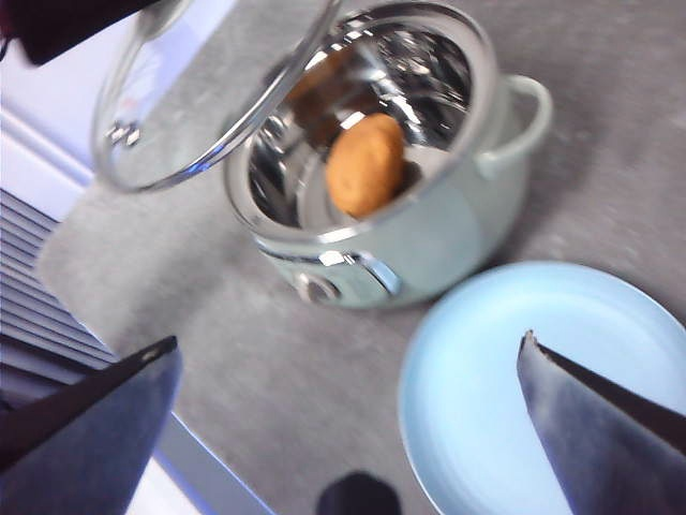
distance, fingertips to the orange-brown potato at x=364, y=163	11.0in.
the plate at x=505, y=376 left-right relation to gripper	Right.
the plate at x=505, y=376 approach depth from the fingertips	7.4in.
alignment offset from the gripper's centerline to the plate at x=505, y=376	Right: 4.5in and down: 5.6in.
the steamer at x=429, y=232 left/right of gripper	Right.
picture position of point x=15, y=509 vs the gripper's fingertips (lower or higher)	Lower.
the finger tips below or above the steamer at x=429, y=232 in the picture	Below.
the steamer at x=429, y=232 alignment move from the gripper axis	Right: 2.1in and down: 1.3in.
